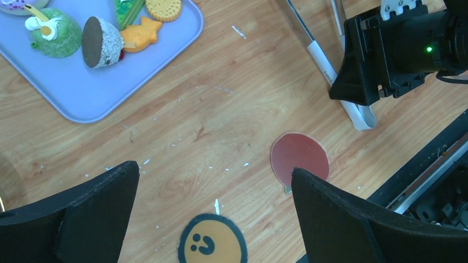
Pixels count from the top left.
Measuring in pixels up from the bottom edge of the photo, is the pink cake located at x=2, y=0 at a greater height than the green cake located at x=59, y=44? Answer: yes
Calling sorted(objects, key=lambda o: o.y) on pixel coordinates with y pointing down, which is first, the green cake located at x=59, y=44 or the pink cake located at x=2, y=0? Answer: the pink cake
